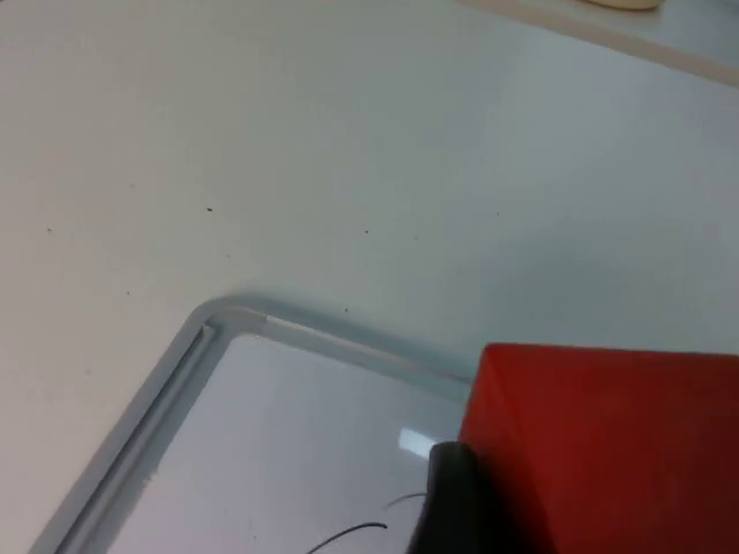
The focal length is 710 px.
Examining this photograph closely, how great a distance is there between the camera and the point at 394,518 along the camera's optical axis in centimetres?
22.0

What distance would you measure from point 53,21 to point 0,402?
1.027ft

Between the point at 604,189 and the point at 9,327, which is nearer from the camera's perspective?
the point at 9,327

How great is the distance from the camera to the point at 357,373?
0.864ft

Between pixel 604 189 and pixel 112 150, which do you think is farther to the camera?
pixel 604 189

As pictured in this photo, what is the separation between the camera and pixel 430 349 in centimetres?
28.6

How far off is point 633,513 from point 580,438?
14 millimetres

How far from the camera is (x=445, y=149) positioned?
0.417 metres

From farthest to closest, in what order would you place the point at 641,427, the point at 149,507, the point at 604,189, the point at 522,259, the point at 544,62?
the point at 544,62 > the point at 604,189 > the point at 522,259 > the point at 149,507 > the point at 641,427

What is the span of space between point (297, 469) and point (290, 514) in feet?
0.053

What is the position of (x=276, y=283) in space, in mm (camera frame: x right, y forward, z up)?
(-41, 299, 3)

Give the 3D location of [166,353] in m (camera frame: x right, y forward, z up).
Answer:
(-0.074, 0.256, -0.023)

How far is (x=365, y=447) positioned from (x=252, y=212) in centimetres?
14.2

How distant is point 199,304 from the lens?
0.923ft

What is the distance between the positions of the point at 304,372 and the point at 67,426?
0.261ft

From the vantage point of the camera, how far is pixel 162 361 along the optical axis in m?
0.253

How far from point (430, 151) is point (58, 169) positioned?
0.647 ft

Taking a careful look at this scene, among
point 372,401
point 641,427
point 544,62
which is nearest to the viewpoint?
point 641,427

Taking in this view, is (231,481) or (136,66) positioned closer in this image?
(231,481)

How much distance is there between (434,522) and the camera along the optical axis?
8.7cm

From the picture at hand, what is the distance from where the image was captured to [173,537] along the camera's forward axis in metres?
0.203

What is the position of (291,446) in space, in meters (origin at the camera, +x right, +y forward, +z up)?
(-0.027, 0.234, -0.052)

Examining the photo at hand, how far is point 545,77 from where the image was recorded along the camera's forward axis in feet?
1.725
